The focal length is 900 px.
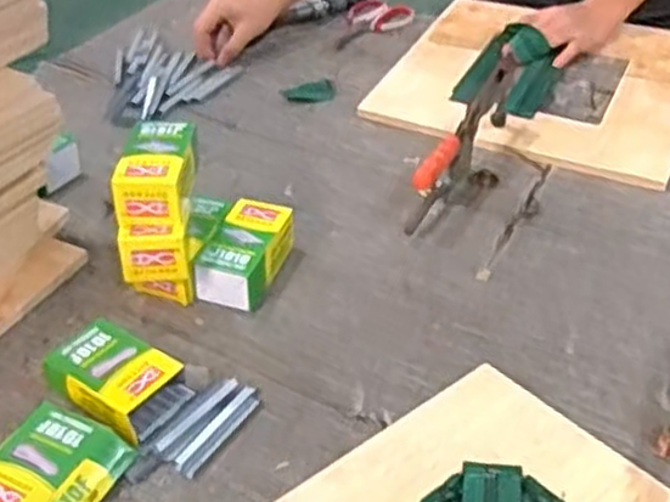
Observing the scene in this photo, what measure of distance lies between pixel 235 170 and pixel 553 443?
1.793ft

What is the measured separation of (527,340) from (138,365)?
0.373 metres

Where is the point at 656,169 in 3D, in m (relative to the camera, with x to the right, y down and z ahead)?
(0.390, -0.099, 1.128)

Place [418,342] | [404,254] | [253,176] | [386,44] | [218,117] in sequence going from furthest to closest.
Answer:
[386,44] → [218,117] → [253,176] → [404,254] → [418,342]

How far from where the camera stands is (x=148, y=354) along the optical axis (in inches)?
32.12

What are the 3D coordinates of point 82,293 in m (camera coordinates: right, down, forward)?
(-0.267, 0.045, 0.941)

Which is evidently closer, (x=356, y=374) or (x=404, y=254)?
(x=356, y=374)

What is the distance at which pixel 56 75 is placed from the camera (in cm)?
127.9

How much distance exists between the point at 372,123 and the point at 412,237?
0.243m

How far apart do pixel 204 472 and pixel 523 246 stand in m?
0.447

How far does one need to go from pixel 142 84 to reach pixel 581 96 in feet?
2.022

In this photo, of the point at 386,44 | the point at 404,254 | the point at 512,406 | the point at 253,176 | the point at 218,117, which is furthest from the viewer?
the point at 386,44

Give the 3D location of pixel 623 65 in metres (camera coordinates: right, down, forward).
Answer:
(0.415, -0.269, 1.334)

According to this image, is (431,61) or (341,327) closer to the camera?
(341,327)

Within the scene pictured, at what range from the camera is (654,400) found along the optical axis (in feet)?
2.724

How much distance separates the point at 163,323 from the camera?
0.911 m

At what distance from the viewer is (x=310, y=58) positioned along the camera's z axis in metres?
1.367

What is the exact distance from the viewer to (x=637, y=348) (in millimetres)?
884

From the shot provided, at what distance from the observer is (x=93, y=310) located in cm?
92.0

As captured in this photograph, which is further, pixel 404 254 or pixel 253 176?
pixel 253 176

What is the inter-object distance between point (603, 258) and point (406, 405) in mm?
316

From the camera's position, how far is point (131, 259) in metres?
0.863

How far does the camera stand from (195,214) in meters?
0.965
